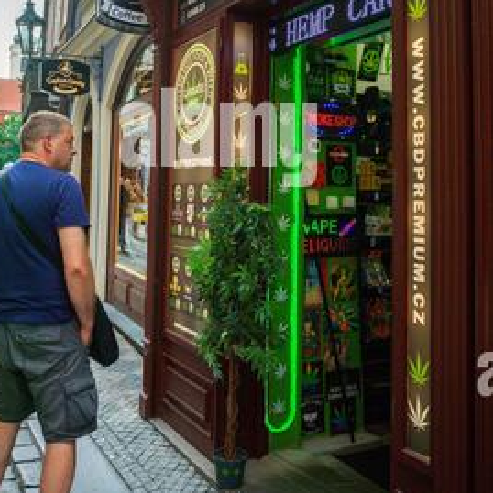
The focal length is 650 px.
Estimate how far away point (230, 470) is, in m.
3.840
